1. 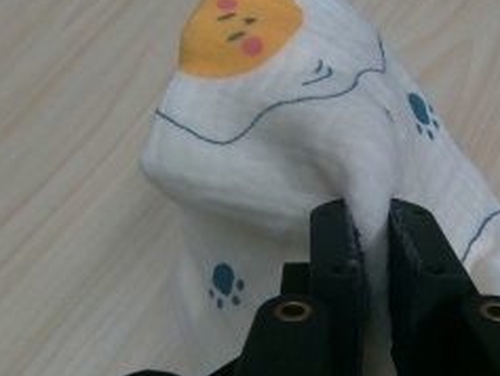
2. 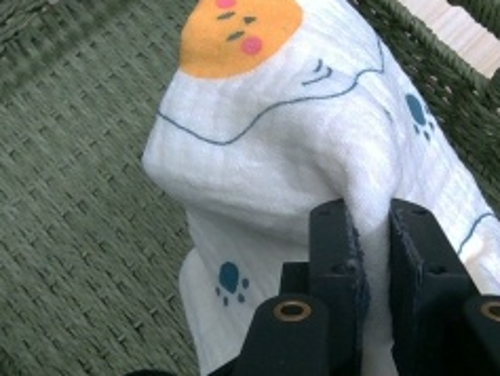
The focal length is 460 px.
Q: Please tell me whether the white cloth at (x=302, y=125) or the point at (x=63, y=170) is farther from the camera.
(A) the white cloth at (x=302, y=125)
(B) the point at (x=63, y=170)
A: B
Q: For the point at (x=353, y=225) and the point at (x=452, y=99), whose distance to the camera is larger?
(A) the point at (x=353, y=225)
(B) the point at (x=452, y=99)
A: B
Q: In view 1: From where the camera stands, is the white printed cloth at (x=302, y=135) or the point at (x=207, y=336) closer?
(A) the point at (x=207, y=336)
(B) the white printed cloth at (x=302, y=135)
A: B
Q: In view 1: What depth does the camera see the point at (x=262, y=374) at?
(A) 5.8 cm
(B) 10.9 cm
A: A
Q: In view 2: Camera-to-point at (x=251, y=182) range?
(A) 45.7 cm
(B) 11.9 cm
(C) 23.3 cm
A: B
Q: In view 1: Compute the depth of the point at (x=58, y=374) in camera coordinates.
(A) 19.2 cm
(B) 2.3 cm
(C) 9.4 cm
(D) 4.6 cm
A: A
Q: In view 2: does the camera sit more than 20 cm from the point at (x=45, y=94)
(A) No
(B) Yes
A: B
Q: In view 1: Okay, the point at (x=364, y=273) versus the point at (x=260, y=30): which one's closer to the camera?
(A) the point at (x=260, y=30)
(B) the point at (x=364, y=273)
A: B
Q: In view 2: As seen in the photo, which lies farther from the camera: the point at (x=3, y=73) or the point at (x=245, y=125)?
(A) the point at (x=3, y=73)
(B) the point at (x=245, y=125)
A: A
